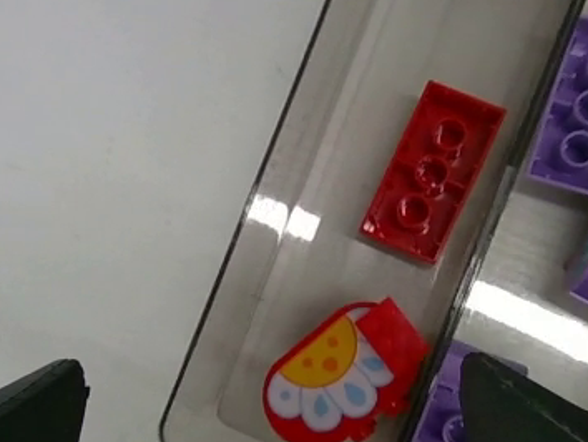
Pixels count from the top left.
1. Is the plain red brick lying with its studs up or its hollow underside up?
It is lying upside down, with its hollow underside facing up.
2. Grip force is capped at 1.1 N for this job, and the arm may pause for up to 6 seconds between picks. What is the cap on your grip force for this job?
Your grip force is capped at 1.1 N.
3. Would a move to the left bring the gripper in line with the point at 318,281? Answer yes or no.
No
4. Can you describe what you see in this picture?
A clear divided tray on a pale surface holds a red toy brick, a red piece with a flower design and some purple bricks, with two dark gripper fingertips at the bottom edge.
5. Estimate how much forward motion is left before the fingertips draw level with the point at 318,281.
9.8cm
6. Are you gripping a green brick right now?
No, you aren't.
